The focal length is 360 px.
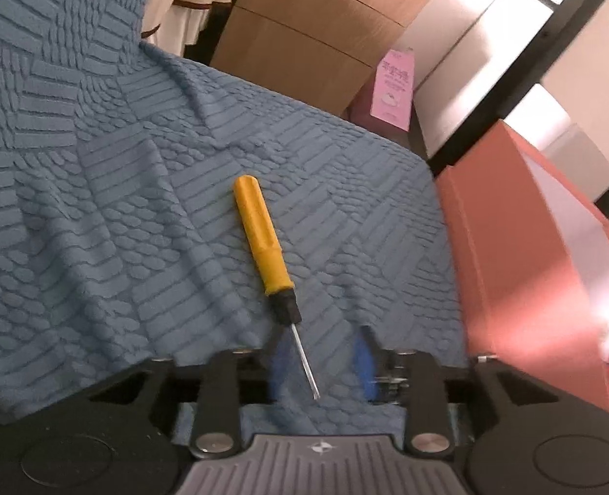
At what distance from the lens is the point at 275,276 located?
9.15 inches

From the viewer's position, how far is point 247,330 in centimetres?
21.5

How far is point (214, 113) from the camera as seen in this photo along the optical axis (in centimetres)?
30.9

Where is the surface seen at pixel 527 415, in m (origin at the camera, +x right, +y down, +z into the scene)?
(0.046, 0.035, 0.059)

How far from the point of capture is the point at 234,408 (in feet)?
0.24

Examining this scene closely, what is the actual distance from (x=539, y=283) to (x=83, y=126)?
0.38m

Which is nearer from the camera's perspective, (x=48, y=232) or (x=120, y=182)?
(x=48, y=232)

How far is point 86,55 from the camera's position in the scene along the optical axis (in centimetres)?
22.5

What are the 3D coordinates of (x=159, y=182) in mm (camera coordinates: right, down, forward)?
(-105, -46, 246)

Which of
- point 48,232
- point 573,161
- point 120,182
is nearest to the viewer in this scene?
point 48,232

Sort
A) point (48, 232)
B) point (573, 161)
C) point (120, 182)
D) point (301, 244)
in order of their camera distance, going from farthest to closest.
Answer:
point (573, 161) > point (301, 244) > point (120, 182) > point (48, 232)

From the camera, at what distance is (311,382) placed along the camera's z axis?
0.700ft

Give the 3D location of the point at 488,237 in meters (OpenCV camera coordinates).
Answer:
(0.173, -0.010, 0.316)

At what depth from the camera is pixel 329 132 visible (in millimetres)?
365

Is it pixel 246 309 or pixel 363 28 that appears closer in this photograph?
pixel 246 309

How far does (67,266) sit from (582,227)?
622 millimetres

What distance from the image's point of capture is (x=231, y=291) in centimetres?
22.7

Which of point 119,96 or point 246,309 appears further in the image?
point 119,96

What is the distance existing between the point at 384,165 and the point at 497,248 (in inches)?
5.76

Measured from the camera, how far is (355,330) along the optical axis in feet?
0.82

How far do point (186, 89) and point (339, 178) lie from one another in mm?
166

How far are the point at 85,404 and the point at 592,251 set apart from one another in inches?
24.70

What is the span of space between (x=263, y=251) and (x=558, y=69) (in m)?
0.37
